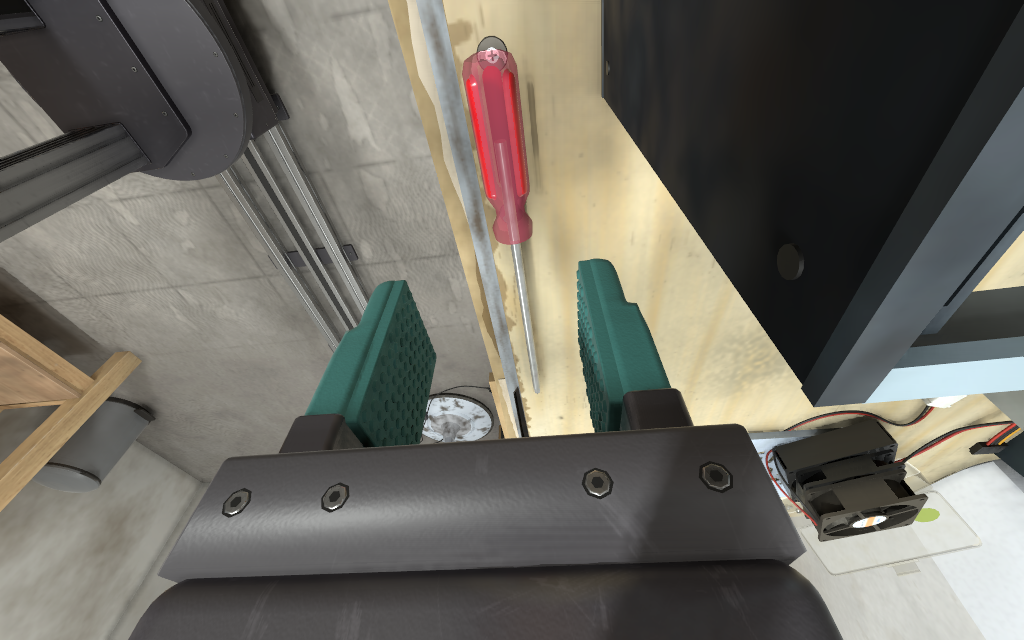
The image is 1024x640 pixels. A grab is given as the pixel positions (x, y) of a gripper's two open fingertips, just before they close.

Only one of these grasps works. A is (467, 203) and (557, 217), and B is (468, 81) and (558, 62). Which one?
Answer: A

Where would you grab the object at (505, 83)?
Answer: [[473, 195], [546, 182]]

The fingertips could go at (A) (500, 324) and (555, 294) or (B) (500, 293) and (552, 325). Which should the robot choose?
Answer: A

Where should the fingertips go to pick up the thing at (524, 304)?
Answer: [[509, 324], [547, 321]]

